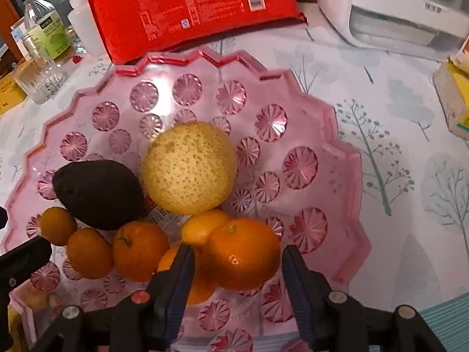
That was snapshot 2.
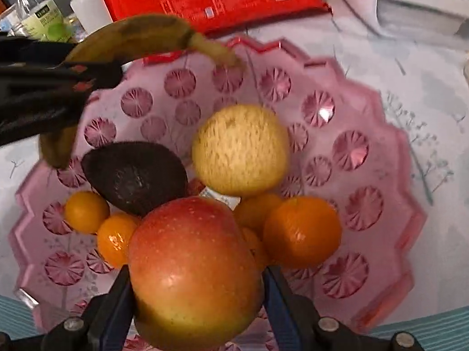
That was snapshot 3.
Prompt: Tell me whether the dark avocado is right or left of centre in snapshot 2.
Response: Left

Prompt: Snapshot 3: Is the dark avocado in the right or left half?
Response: Left

